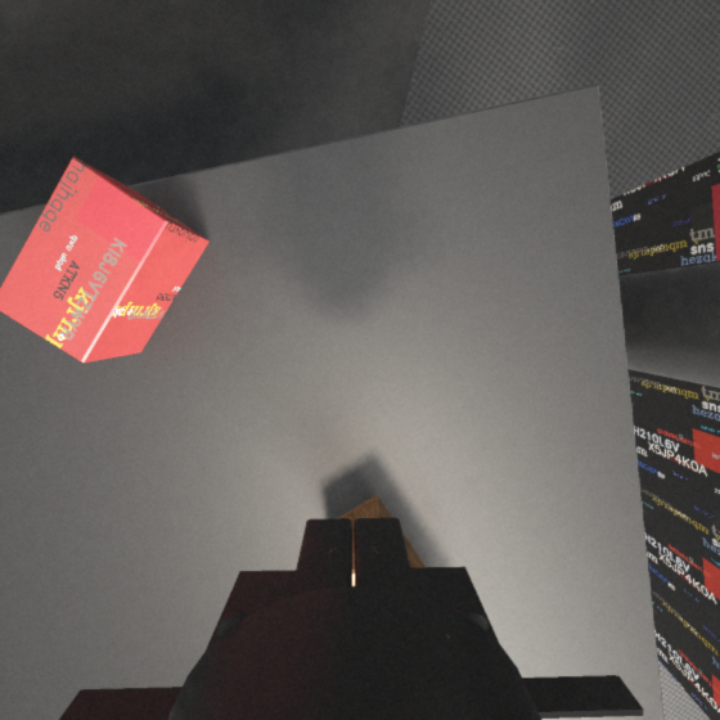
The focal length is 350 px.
| the box at pixel x=99, y=268 depth (inches) | 6 |
| the point at x=256, y=269 depth (from camera) (inches) | 8 |
| 3D distance between the box at pixel x=99, y=268 and the point at x=116, y=448 (inches) | 5 |
| distance camera to the point at x=325, y=193 (inches) | 8 |
| depth reading for the point at x=311, y=315 (inches) | 8 |
| the point at x=116, y=448 depth (inches) | 8 |
| the point at x=107, y=288 camera range (inches) | 6 |
| camera range to the point at x=188, y=631 (inches) | 9 |
